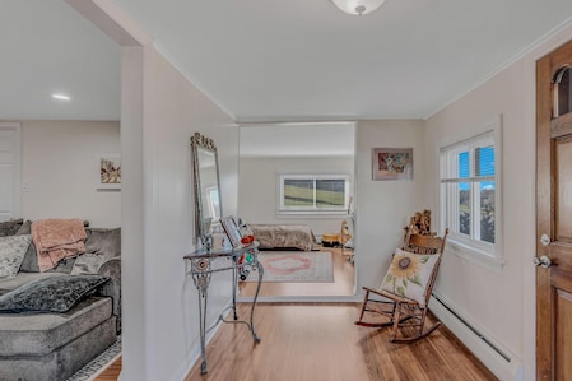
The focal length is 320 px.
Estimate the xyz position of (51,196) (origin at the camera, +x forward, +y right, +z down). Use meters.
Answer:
(4.08, -2.77, 0.08)

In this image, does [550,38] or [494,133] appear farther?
[494,133]

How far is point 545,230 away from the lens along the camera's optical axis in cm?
166

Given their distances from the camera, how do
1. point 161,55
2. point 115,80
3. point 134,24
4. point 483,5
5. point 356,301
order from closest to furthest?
point 483,5 < point 134,24 < point 161,55 < point 115,80 < point 356,301

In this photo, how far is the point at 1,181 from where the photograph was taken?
4.18m

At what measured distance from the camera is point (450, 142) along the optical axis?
2.97 m

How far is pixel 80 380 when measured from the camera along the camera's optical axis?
7.43ft

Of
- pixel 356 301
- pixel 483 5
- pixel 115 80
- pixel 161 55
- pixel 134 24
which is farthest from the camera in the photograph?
pixel 356 301

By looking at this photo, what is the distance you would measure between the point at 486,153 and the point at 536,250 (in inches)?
45.4

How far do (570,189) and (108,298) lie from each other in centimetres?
327

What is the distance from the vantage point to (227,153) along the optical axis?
11.5 feet

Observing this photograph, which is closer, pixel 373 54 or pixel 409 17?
pixel 409 17

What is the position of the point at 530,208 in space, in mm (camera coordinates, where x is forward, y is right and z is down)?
(1791, 1505, 109)

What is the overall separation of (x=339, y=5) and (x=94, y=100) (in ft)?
9.41

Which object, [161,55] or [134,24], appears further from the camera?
[161,55]

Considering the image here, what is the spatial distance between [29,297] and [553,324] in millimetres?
3334

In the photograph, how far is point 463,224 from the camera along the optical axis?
3011 mm

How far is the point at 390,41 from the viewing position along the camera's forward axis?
5.90 feet

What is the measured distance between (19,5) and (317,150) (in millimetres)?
5877

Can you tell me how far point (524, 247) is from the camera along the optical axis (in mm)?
1863

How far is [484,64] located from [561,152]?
862 mm

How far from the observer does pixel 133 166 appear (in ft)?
6.10

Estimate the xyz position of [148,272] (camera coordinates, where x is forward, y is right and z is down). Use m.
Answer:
(1.86, -0.76, 0.46)
